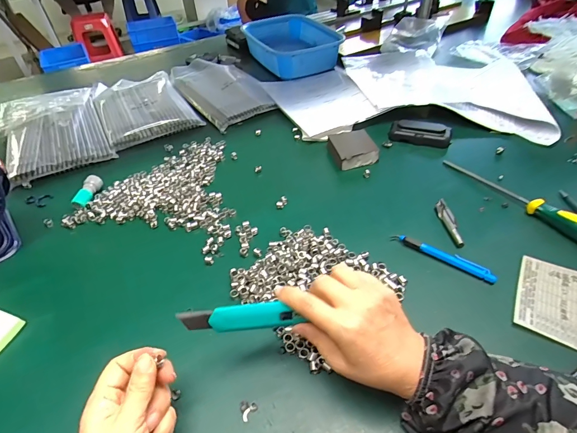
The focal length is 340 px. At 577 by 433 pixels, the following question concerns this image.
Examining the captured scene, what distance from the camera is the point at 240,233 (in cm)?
47.5

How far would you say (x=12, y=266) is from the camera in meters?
0.468

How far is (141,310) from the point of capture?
1.344 ft

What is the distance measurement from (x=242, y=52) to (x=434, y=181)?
2.570ft

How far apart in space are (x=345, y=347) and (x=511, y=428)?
133 millimetres

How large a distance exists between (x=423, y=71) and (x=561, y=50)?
362 millimetres

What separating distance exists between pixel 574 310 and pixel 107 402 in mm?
464

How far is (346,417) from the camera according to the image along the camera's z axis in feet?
1.015

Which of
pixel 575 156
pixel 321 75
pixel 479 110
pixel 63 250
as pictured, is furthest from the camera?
pixel 321 75

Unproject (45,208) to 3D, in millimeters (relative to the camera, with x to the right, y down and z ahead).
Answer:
(-390, -12, 549)

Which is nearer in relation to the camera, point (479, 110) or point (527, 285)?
point (527, 285)

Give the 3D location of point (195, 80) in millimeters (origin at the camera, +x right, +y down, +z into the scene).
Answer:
(-234, -343, 861)

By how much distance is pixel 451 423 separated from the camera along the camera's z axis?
26.0 centimetres

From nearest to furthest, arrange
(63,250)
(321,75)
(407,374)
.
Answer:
(407,374)
(63,250)
(321,75)

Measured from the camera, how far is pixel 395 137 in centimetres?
65.5

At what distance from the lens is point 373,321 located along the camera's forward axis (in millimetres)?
275

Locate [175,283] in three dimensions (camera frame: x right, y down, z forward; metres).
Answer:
(-0.143, 0.085, 0.432)

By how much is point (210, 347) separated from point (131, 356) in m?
0.091

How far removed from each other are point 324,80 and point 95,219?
623 mm

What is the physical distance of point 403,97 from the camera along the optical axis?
1039 millimetres

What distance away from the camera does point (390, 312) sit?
28.9 cm

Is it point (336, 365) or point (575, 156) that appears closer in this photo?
point (336, 365)

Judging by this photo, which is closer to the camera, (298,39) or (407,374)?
(407,374)
